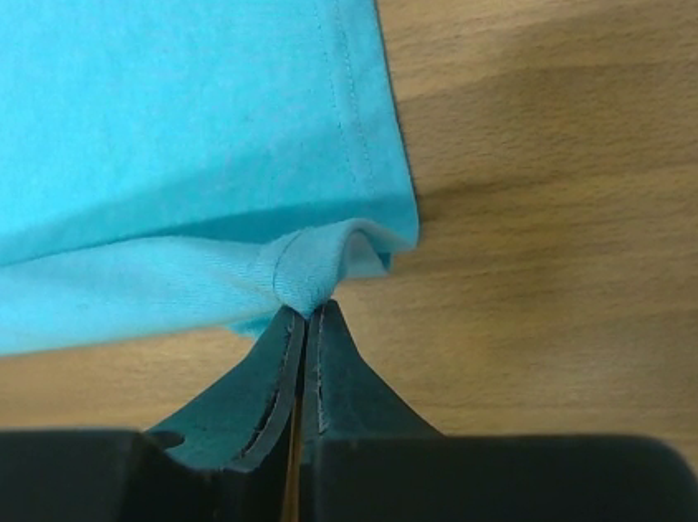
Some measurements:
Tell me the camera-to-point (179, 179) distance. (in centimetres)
Roughly 22.2 cm.
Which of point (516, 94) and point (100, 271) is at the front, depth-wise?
Point (516, 94).
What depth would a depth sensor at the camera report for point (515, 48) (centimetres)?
Roughly 18.3 cm.
